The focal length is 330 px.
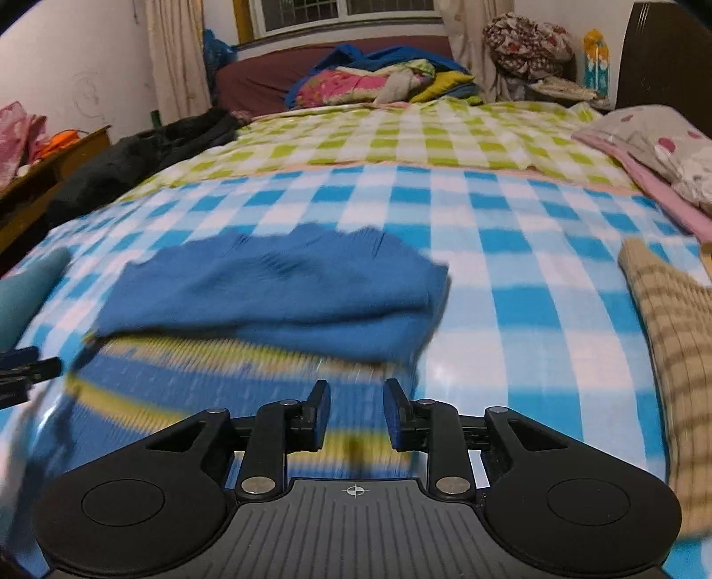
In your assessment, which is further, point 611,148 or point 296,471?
point 611,148

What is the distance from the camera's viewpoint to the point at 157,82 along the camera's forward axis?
1.61m

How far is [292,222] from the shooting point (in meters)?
0.41

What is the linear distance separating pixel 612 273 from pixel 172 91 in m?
2.54

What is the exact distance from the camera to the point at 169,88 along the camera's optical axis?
5.430ft

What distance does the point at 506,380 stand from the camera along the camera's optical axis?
0.20 metres

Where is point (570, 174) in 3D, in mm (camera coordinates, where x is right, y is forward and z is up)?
(403, 495, 252)

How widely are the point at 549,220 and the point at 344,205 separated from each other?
0.27 m

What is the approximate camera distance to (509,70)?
132.6 centimetres

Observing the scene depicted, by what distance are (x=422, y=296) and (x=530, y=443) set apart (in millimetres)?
169

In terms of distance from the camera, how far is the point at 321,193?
464 mm

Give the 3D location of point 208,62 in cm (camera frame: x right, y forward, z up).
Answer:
(-104.5, 169.2, 172.7)

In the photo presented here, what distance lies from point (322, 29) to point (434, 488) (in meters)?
2.45

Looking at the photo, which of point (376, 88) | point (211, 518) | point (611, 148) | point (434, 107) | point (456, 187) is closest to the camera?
point (211, 518)

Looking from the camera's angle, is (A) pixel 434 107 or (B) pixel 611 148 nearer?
(B) pixel 611 148

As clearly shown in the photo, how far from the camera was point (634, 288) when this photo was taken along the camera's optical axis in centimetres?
22.8

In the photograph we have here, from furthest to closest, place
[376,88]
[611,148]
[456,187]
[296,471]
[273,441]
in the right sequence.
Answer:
[376,88], [611,148], [456,187], [296,471], [273,441]

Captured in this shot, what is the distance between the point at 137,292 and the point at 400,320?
0.27 metres

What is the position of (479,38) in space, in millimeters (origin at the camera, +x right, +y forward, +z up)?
(707, 1345, 1551)

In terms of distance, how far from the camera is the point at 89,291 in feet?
1.14

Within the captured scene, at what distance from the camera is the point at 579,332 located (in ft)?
0.73

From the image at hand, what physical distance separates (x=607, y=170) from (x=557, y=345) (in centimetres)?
56.8
